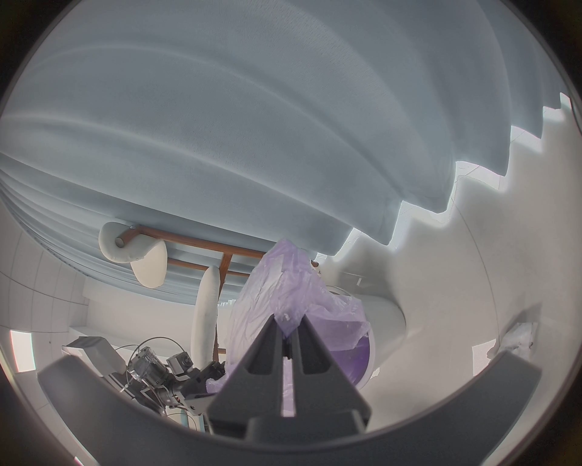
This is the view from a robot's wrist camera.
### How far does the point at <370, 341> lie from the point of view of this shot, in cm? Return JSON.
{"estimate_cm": 19.8}

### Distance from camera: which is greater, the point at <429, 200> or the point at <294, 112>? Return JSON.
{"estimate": "point at <429, 200>"}

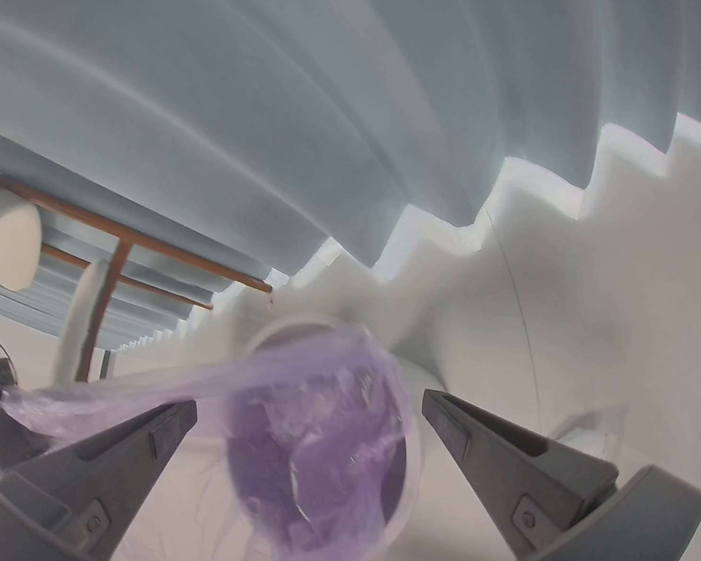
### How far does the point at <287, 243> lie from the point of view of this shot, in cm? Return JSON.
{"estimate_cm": 51.5}

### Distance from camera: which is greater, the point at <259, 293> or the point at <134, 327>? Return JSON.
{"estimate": "point at <134, 327>"}

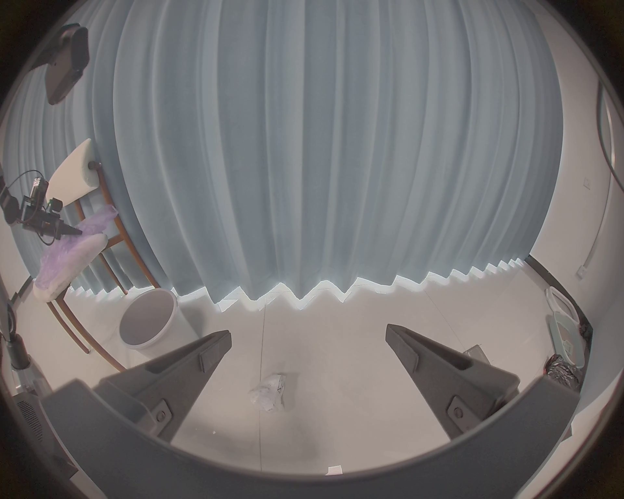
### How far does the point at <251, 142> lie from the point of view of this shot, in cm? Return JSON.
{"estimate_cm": 41.3}

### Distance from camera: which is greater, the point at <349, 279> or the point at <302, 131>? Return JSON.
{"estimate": "point at <349, 279>"}

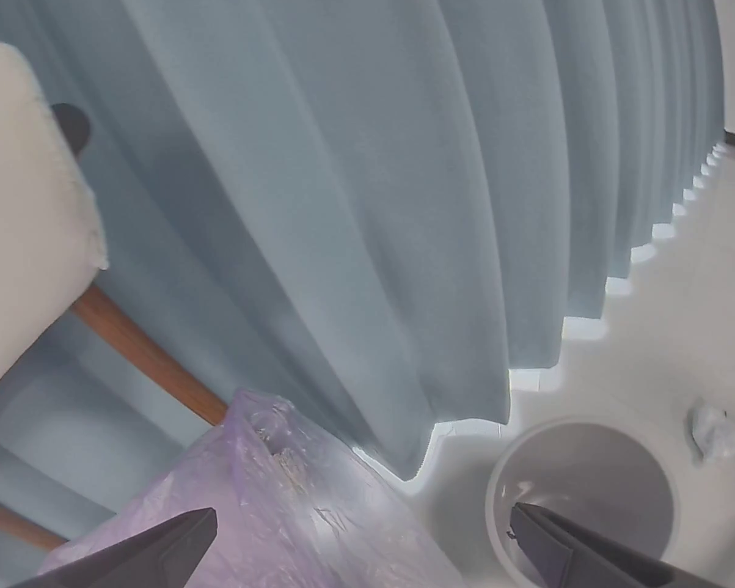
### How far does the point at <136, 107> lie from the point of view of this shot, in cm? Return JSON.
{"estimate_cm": 20.8}

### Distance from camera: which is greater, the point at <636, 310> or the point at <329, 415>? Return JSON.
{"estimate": "point at <636, 310>"}

